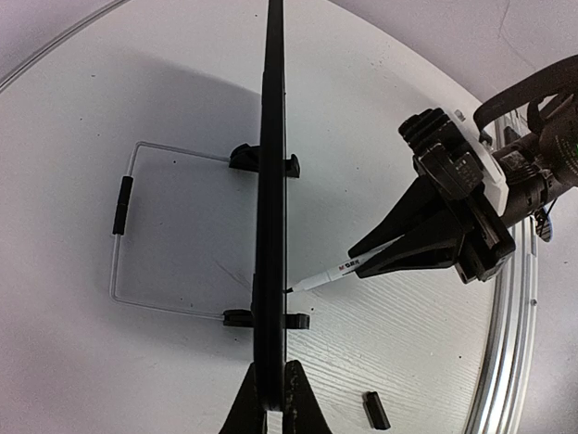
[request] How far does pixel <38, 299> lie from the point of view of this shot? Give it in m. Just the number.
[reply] 0.207
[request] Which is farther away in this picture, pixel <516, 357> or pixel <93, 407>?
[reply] pixel <516, 357>
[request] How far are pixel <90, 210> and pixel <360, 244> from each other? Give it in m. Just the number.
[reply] 0.240
